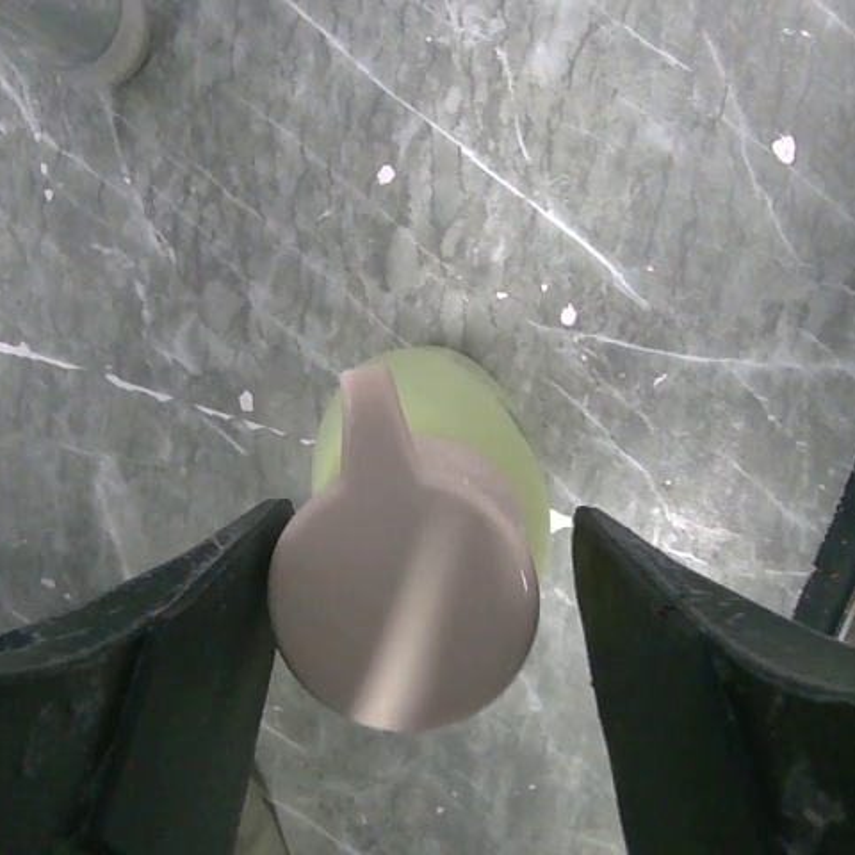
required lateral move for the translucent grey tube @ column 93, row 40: left
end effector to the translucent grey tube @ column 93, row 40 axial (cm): 19.1
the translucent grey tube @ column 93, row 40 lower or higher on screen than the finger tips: higher
